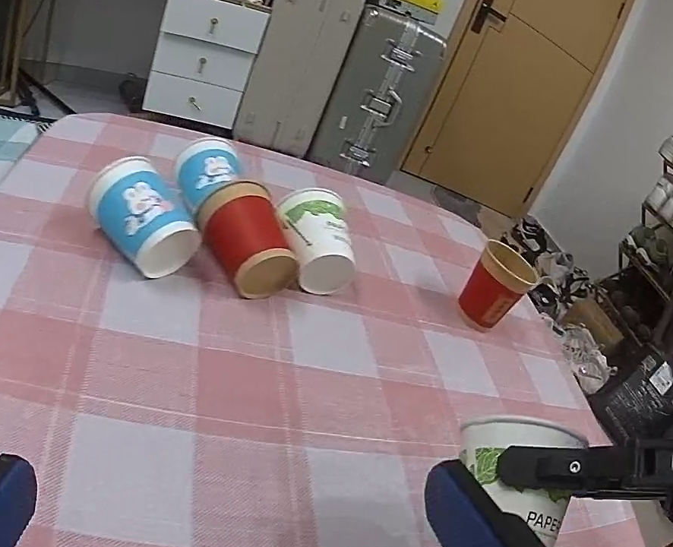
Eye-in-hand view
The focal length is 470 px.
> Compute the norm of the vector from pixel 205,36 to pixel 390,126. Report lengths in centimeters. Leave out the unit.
77.6
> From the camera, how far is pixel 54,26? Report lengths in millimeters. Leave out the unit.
1655
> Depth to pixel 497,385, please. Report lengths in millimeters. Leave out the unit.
465
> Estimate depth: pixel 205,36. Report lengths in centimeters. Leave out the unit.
147.7
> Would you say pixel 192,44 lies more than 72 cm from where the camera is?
Yes
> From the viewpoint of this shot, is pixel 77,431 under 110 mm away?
No
